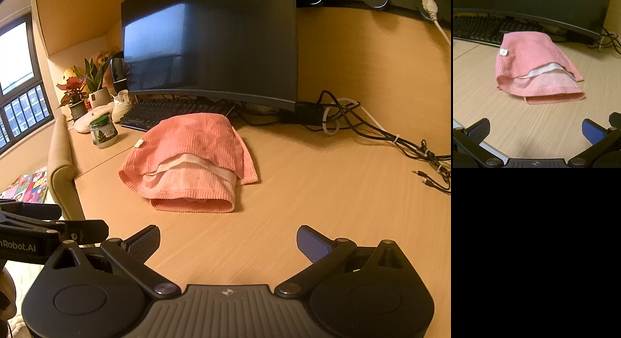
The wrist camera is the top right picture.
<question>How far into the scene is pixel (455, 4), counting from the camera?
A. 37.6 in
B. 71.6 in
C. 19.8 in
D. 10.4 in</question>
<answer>C</answer>
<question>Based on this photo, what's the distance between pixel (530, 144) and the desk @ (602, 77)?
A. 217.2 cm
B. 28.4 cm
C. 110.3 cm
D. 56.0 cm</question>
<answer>B</answer>
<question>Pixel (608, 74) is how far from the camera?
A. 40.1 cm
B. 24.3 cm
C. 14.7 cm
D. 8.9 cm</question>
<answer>A</answer>
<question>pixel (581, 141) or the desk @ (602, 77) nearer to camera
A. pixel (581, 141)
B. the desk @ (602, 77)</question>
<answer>A</answer>
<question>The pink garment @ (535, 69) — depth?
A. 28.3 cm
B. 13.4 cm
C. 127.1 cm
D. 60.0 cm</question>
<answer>A</answer>
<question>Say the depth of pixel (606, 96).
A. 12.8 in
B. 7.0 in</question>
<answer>A</answer>
